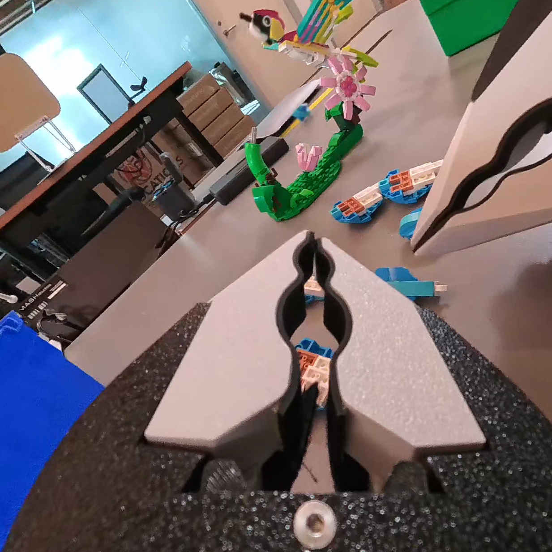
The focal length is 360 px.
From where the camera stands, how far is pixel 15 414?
0.232 metres

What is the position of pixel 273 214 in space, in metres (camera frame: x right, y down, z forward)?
(0.000, -0.064, 0.373)

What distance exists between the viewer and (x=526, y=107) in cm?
12.3

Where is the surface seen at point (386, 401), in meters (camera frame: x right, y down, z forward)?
(0.022, 0.025, 0.069)

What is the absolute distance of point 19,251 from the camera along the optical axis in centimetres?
159.5

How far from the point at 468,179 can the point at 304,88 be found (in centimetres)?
64.5

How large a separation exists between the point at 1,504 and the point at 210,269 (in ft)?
0.855

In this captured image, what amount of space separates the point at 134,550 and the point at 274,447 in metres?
0.031

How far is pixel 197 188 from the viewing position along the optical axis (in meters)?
0.711

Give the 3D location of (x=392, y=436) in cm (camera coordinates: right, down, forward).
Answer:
(2.1, 2.9, 6.3)

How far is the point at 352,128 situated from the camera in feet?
1.274

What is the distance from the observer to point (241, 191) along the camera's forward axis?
0.530 m

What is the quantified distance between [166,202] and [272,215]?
276 millimetres

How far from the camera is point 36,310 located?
1.998 ft

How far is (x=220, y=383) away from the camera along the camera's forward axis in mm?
76

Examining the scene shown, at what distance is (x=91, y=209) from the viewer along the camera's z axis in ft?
8.425

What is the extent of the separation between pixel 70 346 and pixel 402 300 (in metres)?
0.528
